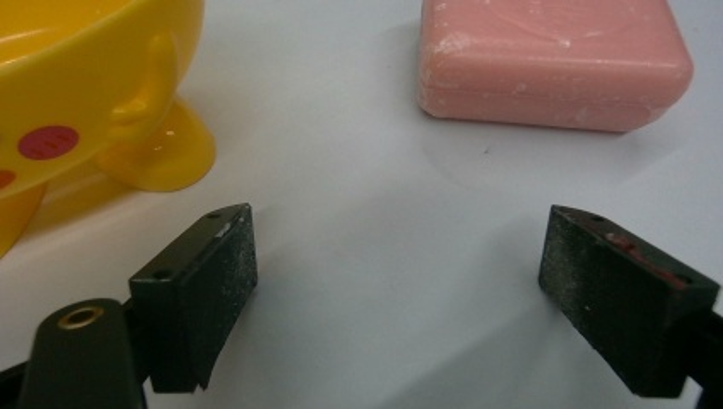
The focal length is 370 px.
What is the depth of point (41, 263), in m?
0.103
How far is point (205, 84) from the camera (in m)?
0.136
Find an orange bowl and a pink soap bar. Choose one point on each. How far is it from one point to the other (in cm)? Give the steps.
Orange bowl: pixel (80, 94), depth ≈ 7.0 cm
Pink soap bar: pixel (551, 60), depth ≈ 10.4 cm
Offset across the image ≈ 10.9 cm
Depth offset = 10.4 - 7.0 = 3.4 cm
Distance = √(offset across the image² + depth offset²) = √(10.9² + 3.4²) = 11.4 cm
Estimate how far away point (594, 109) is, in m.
0.112
